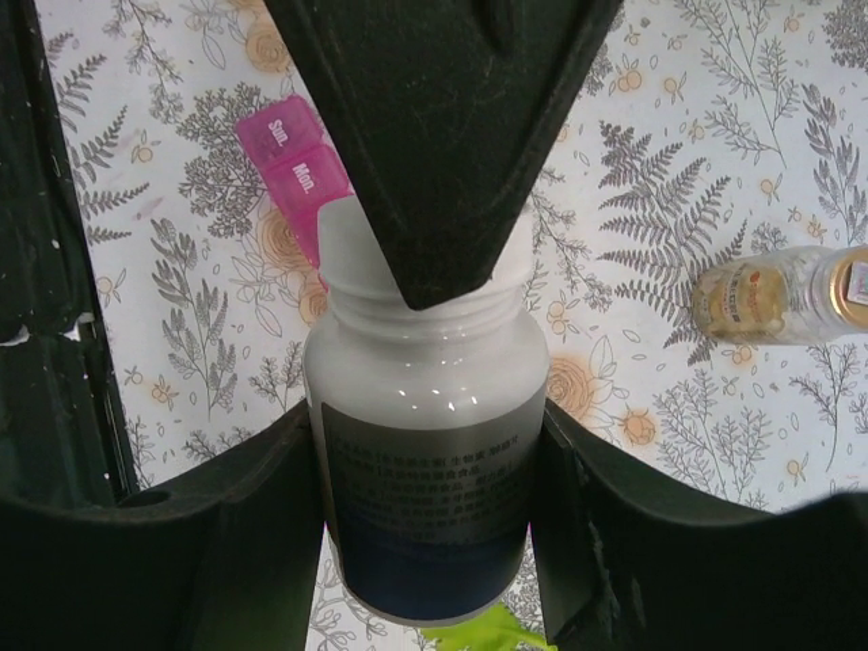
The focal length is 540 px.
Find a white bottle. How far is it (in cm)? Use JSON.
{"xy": [426, 399], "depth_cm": 9.2}
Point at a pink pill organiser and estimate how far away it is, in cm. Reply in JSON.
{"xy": [303, 172], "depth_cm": 27.1}
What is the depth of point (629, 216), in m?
0.32
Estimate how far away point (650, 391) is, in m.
0.32
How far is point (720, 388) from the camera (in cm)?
32.4
